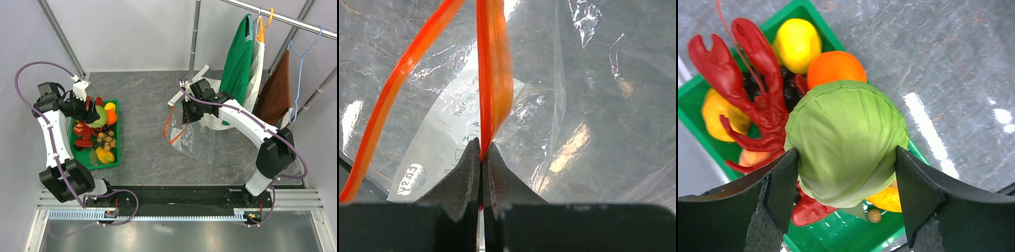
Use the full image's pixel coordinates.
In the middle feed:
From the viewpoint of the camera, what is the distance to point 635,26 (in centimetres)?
24.8

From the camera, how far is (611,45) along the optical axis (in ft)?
0.845

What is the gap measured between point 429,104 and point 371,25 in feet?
0.359

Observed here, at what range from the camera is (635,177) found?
29.0cm

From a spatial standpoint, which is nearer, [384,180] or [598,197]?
[598,197]

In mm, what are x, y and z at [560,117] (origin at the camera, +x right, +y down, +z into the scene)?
(50, -8, 291)

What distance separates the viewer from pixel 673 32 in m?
0.242

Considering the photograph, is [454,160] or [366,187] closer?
[454,160]

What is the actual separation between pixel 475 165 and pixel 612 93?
7.70 inches

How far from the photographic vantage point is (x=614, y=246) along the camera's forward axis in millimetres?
33

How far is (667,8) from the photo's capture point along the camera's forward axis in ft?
0.778

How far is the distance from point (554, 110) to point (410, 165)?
191 mm

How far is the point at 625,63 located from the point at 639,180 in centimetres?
11.0

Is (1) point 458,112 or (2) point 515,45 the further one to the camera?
(1) point 458,112

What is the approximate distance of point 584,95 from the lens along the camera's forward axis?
0.912 ft

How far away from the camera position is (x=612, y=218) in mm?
35

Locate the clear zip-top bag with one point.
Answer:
(611, 75)

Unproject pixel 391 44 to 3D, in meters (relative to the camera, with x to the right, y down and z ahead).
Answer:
(-0.128, -0.091, 0.318)
